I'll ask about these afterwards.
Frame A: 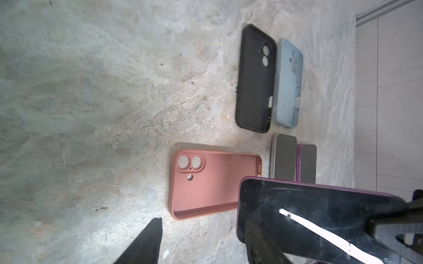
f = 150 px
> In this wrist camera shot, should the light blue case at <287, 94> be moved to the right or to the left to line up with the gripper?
Left
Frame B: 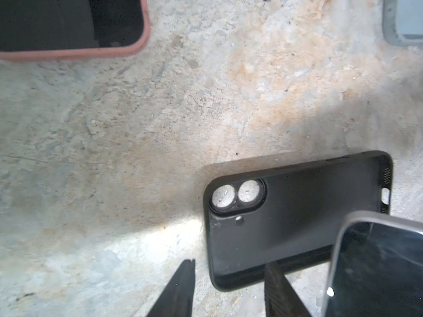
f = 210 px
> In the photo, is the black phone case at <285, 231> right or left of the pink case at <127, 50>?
Right
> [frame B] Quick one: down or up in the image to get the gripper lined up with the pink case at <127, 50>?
Up
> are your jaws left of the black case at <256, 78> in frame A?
Yes
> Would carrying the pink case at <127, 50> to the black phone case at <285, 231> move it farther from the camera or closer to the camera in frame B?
Farther
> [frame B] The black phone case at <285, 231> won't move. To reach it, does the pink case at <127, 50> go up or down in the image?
Down
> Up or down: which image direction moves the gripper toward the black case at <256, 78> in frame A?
Up
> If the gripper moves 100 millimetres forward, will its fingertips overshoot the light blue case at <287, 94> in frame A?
No
